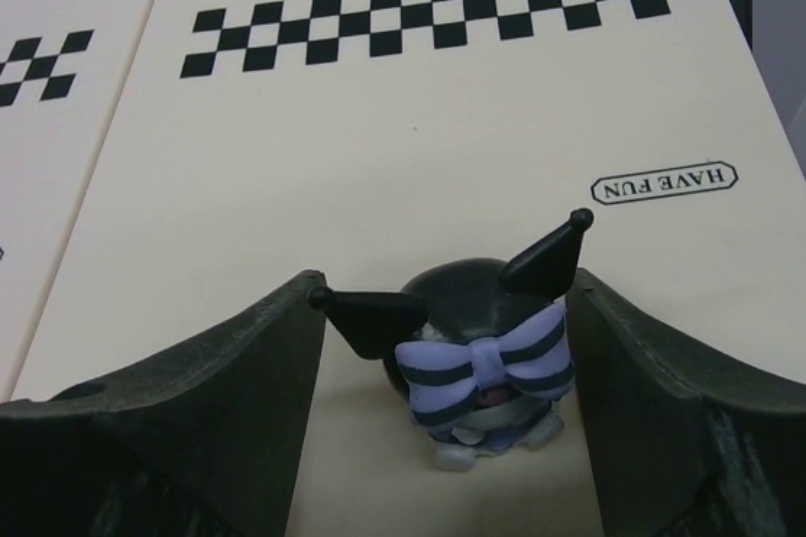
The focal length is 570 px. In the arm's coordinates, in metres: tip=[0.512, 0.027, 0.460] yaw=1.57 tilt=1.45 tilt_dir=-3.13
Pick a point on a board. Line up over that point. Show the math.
Board: at (434, 117)
Where the gripper would land: (449, 297)
Gap right in the picture ≈ -0.005 m
Gap up in the picture ≈ 0.065 m
Picture right, in the arm's axes = (cos(yaw), sin(yaw)) = (cos(1.57), sin(1.57)) = (0.001, 1.000)
Picture up, in the arm's axes = (-sin(yaw), cos(yaw)) = (-1.000, 0.001)
Move = gap right × picture right + gap up × picture up = -0.005 × (0.001, 1.000) + 0.065 × (-1.000, 0.001) = (-0.065, -0.005) m
Target = tip + move = (0.512, 0.027) + (-0.065, -0.005) = (0.447, 0.022) m
Length of the move = √((-0.065)² + (-0.005)²) = 0.065 m
Lined up already (within 0.02 m)? 0.065 ≥ 0.02, so no
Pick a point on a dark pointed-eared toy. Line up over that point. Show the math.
Dark pointed-eared toy: at (485, 364)
Where the gripper would land: (449, 297)
Gap right in the picture ≈ 0.013 m
Gap up in the picture ≈ -0.032 m
Picture right, in the arm's axes = (cos(yaw), sin(yaw)) = (cos(1.57), sin(1.57)) = (0.001, 1.000)
Picture up, in the arm's axes = (-sin(yaw), cos(yaw)) = (-1.000, 0.001)
Move = gap right × picture right + gap up × picture up = 0.013 × (0.001, 1.000) + (-0.032) × (-1.000, 0.001) = (0.032, 0.013) m
Target = tip + move = (0.512, 0.027) + (0.032, 0.013) = (0.544, 0.040) m
Length of the move = √(0.032² + 0.013²) = 0.035 m
Lined up already (within 0.02 m)? 0.035 ≥ 0.02, so no
